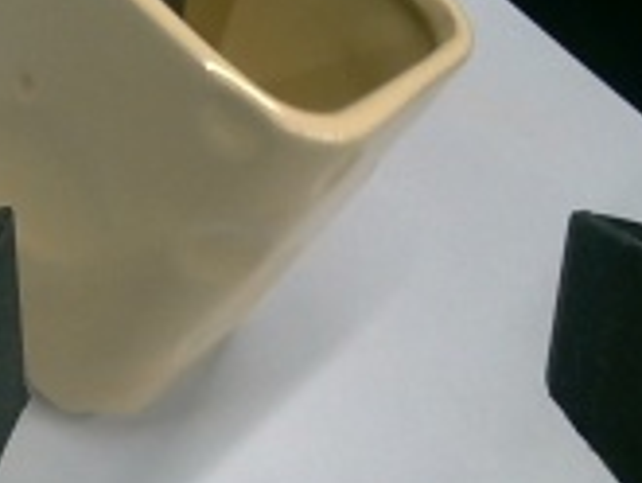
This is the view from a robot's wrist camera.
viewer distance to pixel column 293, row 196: 14.4 centimeters
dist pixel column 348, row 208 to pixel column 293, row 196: 17.0 centimeters
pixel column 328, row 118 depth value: 13.7 centimeters
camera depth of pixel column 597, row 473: 29.3 centimeters
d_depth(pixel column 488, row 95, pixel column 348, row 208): 10.8 centimeters
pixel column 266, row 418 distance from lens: 23.4 centimeters
